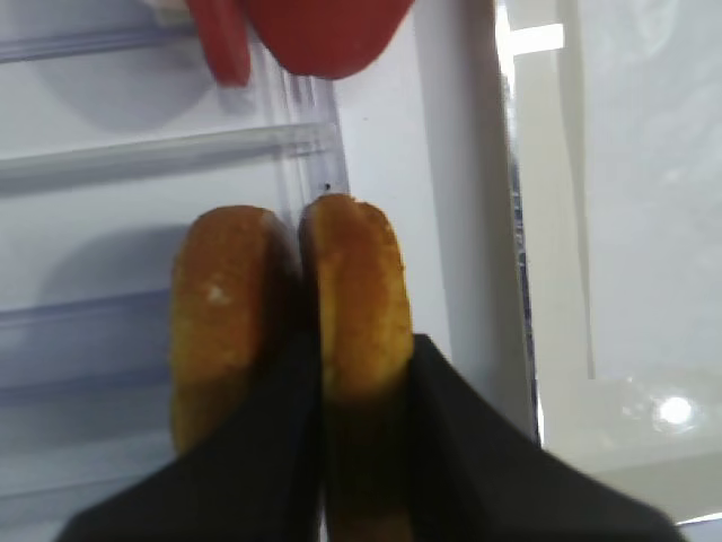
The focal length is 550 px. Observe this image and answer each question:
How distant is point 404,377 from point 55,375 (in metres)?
0.159

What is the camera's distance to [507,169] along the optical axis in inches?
8.02

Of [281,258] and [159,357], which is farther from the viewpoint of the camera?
[159,357]

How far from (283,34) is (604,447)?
19.6 centimetres

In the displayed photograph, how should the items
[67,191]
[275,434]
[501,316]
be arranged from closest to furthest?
[275,434] < [67,191] < [501,316]

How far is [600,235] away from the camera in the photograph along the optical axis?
209 mm

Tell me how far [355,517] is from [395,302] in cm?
3.9

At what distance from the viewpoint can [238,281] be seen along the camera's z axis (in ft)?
0.376

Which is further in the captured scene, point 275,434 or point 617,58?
point 617,58

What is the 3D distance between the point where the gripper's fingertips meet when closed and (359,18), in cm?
8.6

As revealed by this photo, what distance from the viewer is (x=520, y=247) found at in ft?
0.651

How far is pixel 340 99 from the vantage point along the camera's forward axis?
19.5 cm

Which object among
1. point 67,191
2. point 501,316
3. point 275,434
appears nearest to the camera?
point 275,434

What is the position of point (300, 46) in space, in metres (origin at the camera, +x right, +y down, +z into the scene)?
(-0.017, -0.055, 0.154)

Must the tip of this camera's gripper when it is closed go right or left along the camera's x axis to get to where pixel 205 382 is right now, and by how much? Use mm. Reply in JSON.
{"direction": "left", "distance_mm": 31}

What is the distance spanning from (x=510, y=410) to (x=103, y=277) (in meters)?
0.162

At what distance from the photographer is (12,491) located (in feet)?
0.689

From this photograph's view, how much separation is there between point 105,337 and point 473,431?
0.166 metres

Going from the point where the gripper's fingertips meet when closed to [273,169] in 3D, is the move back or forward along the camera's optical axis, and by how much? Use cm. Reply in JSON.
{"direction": "forward", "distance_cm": 7.6}

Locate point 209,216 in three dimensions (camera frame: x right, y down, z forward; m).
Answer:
(-0.036, -0.007, 0.132)

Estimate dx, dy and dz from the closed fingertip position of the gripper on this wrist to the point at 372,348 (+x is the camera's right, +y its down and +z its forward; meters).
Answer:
(0.001, -0.009, -0.022)

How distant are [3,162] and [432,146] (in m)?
0.148

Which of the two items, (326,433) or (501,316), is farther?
(501,316)

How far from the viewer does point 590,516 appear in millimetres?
56

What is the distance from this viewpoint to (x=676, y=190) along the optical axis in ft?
0.682

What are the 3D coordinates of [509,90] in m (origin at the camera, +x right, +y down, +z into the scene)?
(0.052, -0.054, 0.195)

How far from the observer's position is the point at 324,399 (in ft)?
0.329
